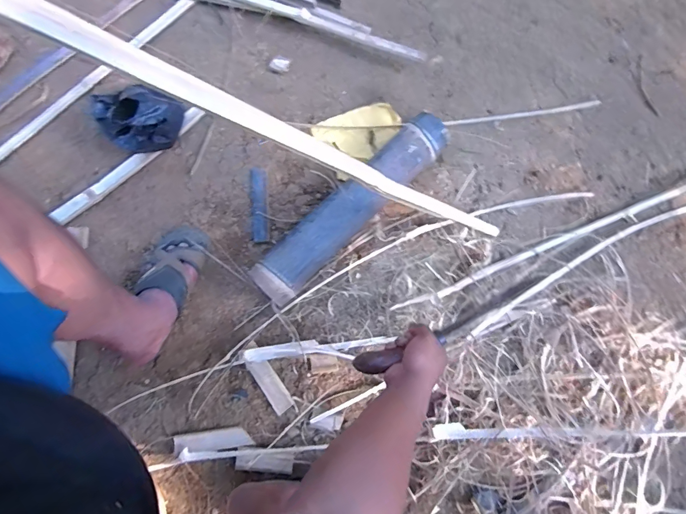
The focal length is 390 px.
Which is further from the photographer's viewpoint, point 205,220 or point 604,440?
point 205,220

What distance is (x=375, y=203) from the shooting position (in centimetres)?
73.6

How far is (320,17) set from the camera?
0.935 meters

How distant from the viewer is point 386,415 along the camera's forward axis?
1.522 ft

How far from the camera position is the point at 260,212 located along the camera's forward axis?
32.16 inches

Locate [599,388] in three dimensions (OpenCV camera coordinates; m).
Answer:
(0.452, 0.233, 0.696)

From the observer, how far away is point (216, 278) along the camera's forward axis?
0.798m

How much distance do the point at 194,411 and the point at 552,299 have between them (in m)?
0.698

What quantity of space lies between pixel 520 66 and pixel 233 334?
2.841 ft

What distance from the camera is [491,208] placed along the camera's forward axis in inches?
31.62

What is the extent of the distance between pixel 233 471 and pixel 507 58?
1.034 m

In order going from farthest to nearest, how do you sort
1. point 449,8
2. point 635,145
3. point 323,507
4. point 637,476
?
1. point 449,8
2. point 635,145
3. point 637,476
4. point 323,507

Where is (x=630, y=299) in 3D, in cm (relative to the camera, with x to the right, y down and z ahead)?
(54.9, 8.1, 75.3)

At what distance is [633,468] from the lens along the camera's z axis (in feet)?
2.145

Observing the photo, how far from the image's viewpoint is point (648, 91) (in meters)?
0.881

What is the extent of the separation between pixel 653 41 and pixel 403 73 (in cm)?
57.8

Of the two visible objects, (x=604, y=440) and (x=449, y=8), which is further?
(x=449, y=8)

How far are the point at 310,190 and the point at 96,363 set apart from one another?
0.544 metres

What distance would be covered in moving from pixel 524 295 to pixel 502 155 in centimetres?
30.6

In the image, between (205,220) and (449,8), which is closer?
(205,220)

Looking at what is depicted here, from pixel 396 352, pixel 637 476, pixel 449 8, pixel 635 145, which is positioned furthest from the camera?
pixel 449 8

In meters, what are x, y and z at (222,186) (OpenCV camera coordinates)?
(-0.260, -0.153, 0.853)

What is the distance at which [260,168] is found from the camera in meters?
0.857
